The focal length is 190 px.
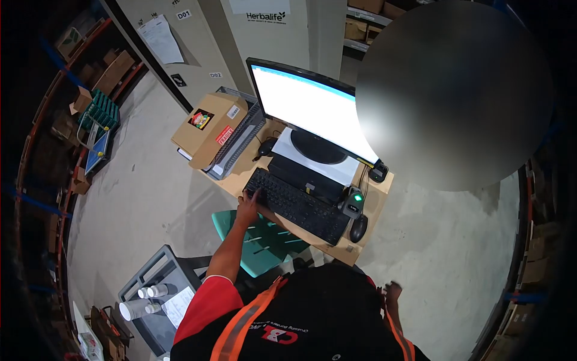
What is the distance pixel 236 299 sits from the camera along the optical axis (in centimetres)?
31.3

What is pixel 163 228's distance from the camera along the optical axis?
1505mm

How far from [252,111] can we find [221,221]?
464 millimetres

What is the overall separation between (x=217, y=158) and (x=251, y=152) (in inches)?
7.18

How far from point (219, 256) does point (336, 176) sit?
48.1 centimetres

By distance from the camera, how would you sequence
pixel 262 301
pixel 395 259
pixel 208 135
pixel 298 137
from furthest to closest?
pixel 395 259 → pixel 298 137 → pixel 208 135 → pixel 262 301

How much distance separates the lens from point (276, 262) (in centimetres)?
77.7

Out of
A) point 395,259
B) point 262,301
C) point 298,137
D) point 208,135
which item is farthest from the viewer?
point 395,259

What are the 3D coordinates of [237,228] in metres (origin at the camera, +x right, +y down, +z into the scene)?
(-0.149, 0.151, 0.553)

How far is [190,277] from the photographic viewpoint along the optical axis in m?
0.696

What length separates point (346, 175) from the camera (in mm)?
663

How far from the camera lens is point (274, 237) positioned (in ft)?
3.410

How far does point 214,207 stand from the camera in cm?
160.7

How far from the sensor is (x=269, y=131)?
0.860 m

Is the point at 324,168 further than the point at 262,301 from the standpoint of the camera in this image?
Yes

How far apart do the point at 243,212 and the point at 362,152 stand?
453 millimetres

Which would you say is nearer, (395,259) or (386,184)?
(386,184)

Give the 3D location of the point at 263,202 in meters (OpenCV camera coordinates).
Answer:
(-0.085, 0.089, 0.733)

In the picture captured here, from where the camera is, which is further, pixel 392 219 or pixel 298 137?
pixel 392 219

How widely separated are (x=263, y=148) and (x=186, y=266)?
682mm

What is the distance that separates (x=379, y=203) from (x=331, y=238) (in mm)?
257

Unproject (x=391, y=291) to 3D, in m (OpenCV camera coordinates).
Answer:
(0.421, 0.438, 0.540)

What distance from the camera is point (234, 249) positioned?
0.484m
